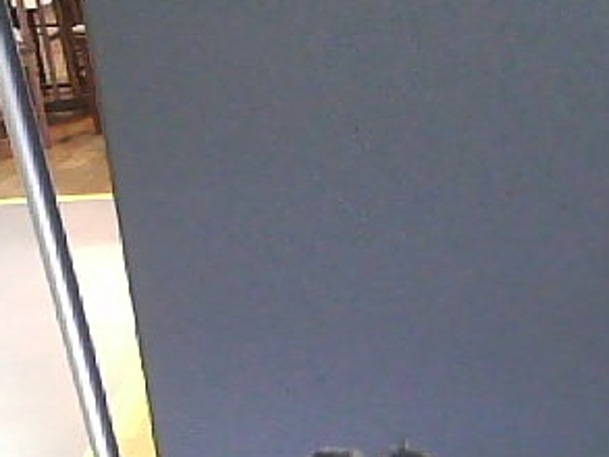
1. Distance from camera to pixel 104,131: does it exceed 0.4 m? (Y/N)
Y.
